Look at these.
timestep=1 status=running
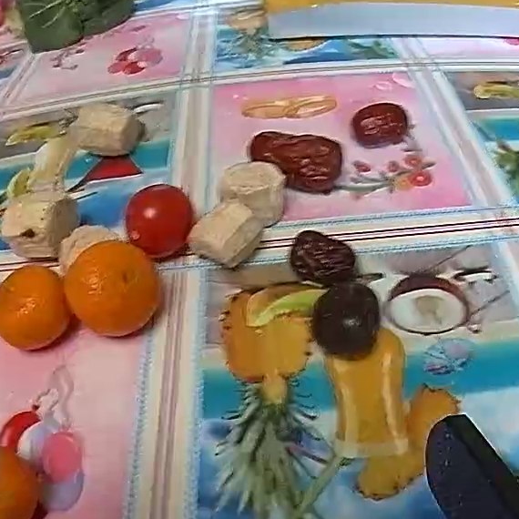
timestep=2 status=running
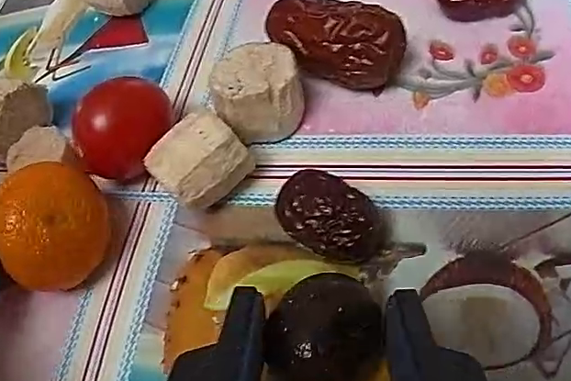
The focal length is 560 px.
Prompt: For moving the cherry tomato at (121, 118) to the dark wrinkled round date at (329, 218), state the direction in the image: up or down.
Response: down

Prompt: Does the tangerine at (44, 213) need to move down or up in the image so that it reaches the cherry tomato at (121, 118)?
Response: up

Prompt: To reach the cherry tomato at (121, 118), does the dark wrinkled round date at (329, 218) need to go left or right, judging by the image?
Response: left

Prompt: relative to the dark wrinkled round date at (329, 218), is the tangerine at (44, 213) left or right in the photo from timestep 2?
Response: left

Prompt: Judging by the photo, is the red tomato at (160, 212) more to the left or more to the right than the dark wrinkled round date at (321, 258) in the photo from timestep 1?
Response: left

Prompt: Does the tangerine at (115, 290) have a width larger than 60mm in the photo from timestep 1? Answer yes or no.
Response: no

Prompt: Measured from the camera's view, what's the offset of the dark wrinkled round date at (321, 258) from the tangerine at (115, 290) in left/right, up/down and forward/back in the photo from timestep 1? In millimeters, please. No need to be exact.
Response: right: 76, then up: 12, then forward: 12

